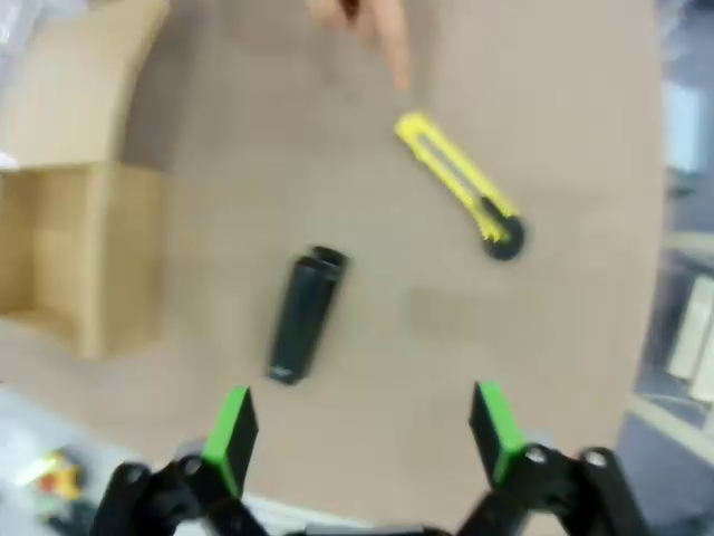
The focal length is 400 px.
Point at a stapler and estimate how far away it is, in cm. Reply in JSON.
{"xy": [304, 314], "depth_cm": 31.1}
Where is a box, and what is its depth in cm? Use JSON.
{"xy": [67, 223], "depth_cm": 41.4}
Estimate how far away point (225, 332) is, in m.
0.378
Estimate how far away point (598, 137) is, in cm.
29.5
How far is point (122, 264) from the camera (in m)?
0.332
